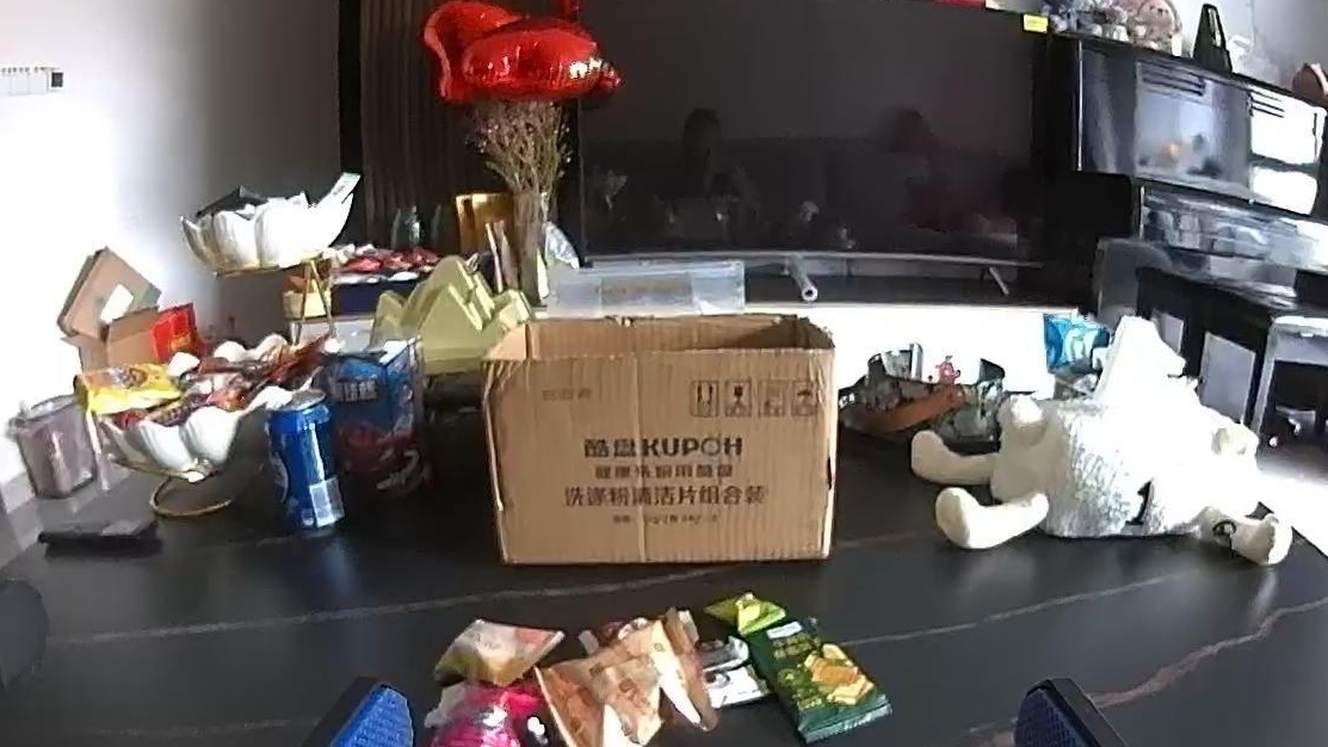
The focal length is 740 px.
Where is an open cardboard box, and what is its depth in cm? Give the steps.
Position in the image: (662, 442)
Opposite edges: (488, 443), (836, 436)
Apparent span = sqrt((836 - 488)^2 + (443 - 436)^2) = 348 px
Physical span: about 22.8 cm
Distance = focal length * physical span / apparent span = 740 * 22.8 / 348 = 48.5 cm
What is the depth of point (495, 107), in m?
1.58
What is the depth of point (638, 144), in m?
1.72
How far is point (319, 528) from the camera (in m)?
0.54
